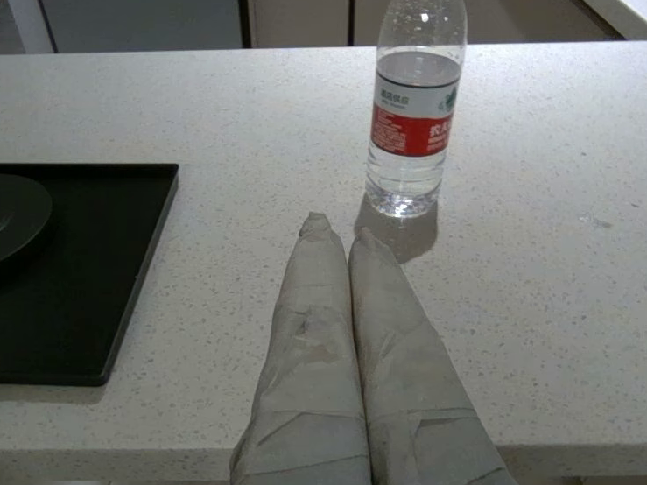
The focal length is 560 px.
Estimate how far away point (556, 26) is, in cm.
109.2
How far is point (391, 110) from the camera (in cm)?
41.2
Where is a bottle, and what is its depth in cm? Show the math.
Pixel: (421, 45)
Endpoints: (375, 88), (455, 100)
Size in the image = √((455 − 375)² + (100 − 88)²) = 81 px
Actual size ≈ 5.9 cm
Distance = focal length × actual size / size in the image = 560 × 5.9 / 81 = 40.8 cm
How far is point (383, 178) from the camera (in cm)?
45.2
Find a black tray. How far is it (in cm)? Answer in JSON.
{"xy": [52, 314], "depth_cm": 38.9}
